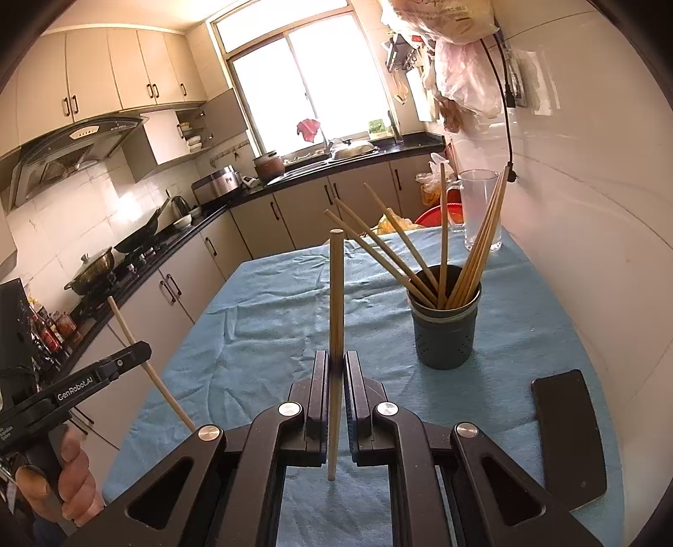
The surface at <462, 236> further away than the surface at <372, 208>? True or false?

false

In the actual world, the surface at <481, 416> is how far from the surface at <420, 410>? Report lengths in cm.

7.0 cm

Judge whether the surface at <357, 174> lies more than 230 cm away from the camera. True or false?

false

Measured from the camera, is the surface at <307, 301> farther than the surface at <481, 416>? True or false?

true

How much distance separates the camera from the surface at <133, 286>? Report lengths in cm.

89.0 cm

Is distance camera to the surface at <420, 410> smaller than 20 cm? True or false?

false

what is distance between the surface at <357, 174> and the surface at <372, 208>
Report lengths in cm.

22.8 cm

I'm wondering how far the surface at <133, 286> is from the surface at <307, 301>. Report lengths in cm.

92.6 cm

